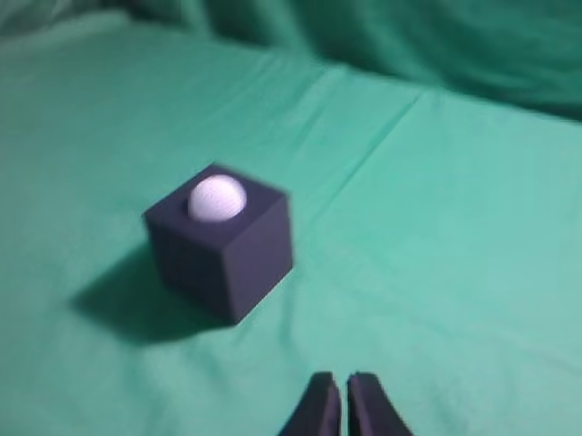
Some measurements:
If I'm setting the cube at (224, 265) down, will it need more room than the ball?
yes
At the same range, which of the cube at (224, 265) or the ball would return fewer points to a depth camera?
the ball
